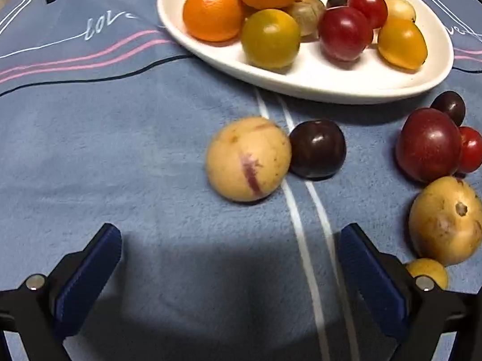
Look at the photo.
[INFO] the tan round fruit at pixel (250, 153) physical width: 3.9 cm
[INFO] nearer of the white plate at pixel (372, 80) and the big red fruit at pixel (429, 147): the big red fruit
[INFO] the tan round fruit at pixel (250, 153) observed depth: 11.3 cm
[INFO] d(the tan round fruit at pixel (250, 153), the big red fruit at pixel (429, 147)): 9.2 cm
